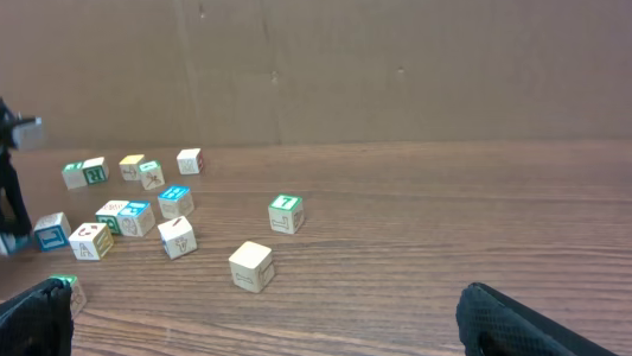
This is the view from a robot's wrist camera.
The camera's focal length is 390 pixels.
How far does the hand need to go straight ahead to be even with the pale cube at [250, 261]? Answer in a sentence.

For the fingertips to be even with the pale cube at [250, 261], the arm must advance 0.205 m.

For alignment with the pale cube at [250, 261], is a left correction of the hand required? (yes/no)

Yes.

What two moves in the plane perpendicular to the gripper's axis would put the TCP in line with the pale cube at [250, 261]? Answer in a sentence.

The sideways and vertical offset from the gripper's axis to the pale cube at [250, 261] is 0.023 m to the left and 0.154 m down.

